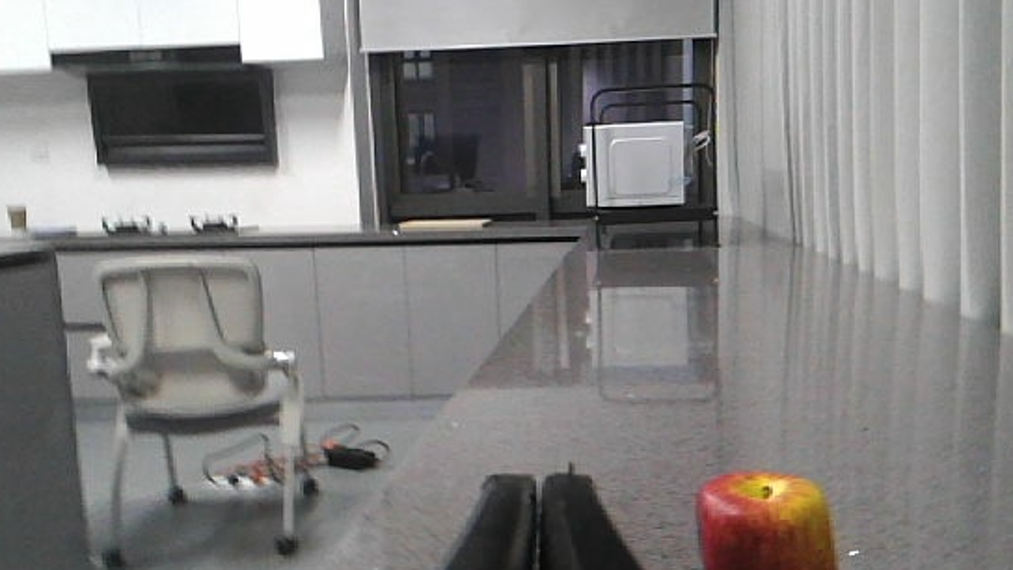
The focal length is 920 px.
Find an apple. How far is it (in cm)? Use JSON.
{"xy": [766, 548], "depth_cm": 41.9}
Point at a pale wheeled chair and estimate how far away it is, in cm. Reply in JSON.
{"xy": [189, 349], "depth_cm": 259.6}
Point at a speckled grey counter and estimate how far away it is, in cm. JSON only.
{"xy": [989, 509], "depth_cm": 57.8}
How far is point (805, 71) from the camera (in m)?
2.347
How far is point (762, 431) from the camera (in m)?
0.770
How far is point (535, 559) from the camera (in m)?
0.095
